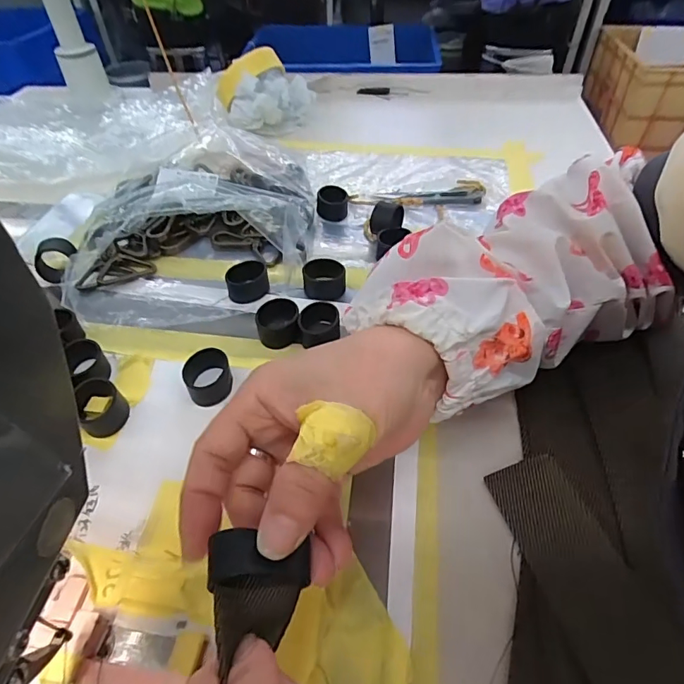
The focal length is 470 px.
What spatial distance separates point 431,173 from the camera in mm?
484

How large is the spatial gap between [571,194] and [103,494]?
0.311 metres

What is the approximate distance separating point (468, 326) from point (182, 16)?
2269mm

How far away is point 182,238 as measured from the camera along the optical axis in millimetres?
389

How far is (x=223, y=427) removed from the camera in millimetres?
191

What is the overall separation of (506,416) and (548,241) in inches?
3.85

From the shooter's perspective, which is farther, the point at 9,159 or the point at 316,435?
the point at 9,159

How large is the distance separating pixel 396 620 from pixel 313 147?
18.96 inches

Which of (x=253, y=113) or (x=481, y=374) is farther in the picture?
(x=253, y=113)

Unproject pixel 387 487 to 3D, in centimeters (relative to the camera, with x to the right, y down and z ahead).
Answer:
(2.3, 7.2, 23.4)

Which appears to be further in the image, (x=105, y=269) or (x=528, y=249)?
(x=105, y=269)

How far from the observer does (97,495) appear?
0.242 metres

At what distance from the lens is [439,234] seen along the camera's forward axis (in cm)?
22.4

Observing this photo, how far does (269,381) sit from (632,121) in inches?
96.02

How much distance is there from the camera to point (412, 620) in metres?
0.200

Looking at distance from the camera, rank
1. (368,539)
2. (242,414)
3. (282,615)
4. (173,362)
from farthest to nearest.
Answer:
1. (173,362)
2. (368,539)
3. (242,414)
4. (282,615)

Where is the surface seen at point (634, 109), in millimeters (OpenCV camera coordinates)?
(1253, -996, 2027)

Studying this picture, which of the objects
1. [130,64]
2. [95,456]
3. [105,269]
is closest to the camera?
[95,456]

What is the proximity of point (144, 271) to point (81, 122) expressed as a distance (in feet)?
1.182

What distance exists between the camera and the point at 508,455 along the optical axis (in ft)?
0.830

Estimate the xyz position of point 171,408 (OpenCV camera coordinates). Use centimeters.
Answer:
(-10.1, 3.9, 27.9)

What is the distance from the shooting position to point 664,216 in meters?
0.242

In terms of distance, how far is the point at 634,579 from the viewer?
187 millimetres
